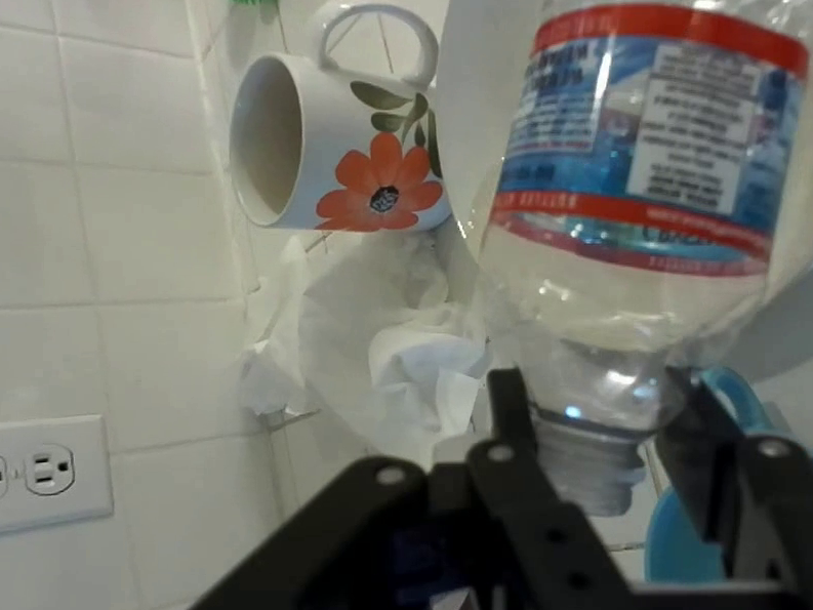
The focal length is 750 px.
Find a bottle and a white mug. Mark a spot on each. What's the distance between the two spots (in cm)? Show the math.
Bottle: at (655, 121), depth ≈ 13.6 cm
White mug: at (332, 126), depth ≈ 33.8 cm
Difference in the image plane ≈ 10.6 cm
Depth difference = 33.8 − 13.6 = 20.2 cm
Straight-line distance = √(difference in the image plane² + depth difference²) = √(10.6² + 20.2²) = 22.8 cm
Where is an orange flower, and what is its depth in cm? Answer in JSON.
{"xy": [387, 193], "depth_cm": 36.8}
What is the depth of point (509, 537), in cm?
9.7
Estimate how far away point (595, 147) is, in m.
0.14
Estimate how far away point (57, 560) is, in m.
0.48
